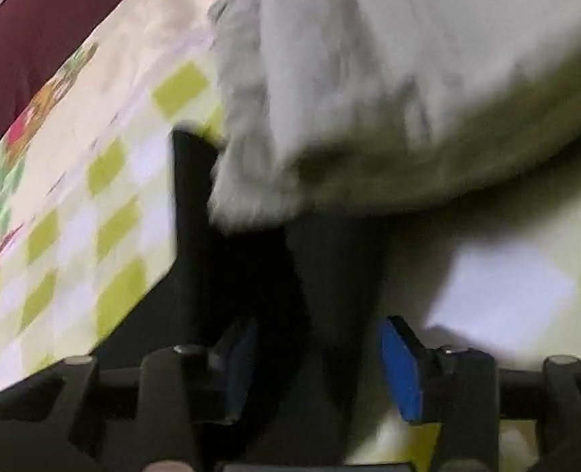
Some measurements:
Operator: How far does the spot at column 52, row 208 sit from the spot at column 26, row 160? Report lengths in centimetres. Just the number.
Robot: 26.1
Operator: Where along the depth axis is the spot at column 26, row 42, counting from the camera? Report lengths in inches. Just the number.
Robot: 67.5
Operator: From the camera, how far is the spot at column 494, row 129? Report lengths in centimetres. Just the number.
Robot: 12.2
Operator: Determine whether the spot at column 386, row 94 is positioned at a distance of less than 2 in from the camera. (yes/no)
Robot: No
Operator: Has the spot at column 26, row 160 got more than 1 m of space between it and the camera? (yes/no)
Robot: No
